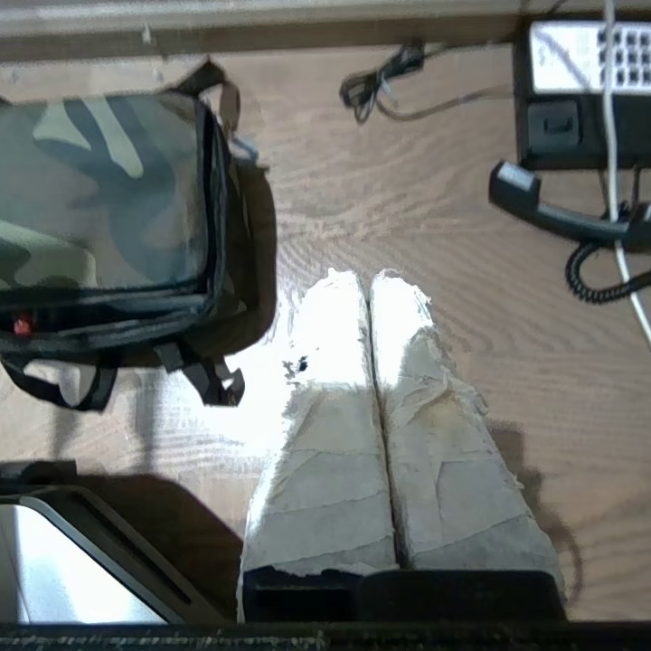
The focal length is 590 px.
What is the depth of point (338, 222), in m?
0.683
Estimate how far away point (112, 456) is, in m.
0.666
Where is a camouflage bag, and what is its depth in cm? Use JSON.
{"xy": [48, 209], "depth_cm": 51.4}
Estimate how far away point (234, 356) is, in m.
0.672
